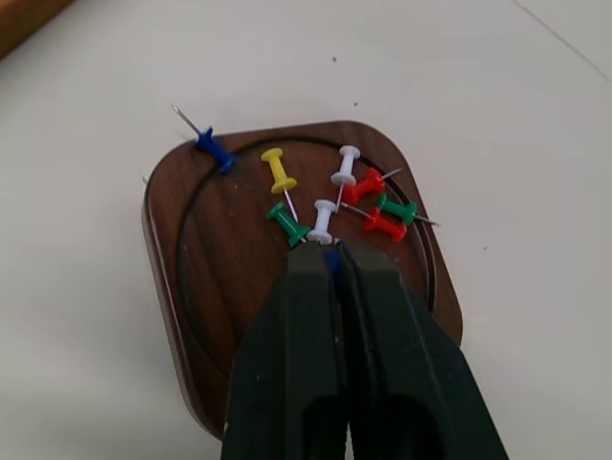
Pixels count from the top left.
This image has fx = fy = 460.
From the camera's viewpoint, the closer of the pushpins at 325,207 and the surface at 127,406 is the surface at 127,406.
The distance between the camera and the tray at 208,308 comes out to 0.129 m.
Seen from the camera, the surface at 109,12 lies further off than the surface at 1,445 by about 0.041 m.
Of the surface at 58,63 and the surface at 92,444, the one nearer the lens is the surface at 92,444.
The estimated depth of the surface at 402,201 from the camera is 0.164 m.
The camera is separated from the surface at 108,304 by 0.129 m.
